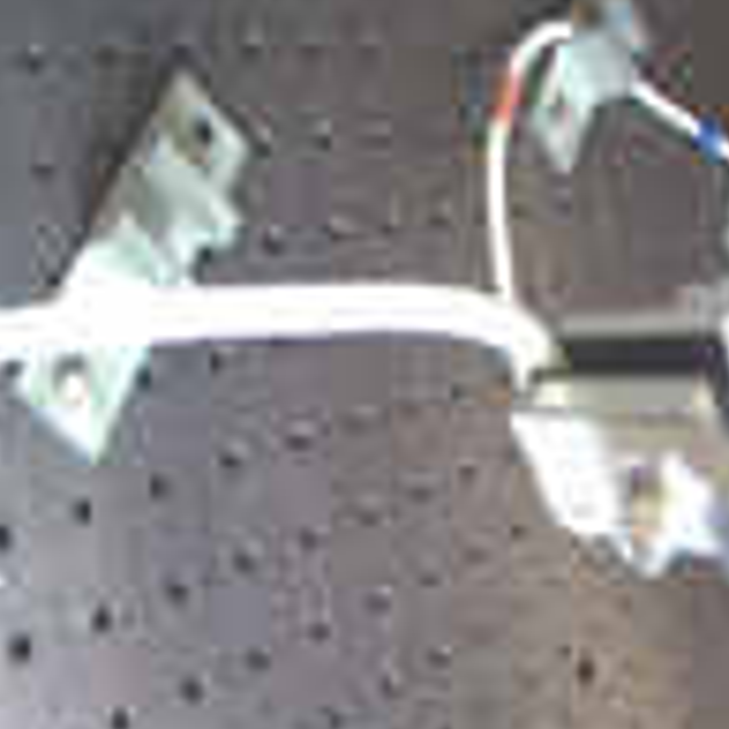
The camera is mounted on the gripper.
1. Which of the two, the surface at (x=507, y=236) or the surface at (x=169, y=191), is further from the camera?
the surface at (x=507, y=236)
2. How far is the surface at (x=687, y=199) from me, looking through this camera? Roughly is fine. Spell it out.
sixteen inches
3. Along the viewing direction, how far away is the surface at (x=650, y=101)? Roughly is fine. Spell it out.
sixteen inches
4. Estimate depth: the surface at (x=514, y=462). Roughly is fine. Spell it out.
thirteen inches
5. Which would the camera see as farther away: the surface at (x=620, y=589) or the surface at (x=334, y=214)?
the surface at (x=620, y=589)
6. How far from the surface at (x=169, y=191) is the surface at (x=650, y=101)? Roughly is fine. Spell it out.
eleven inches
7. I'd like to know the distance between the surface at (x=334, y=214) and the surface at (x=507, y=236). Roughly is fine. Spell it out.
three inches
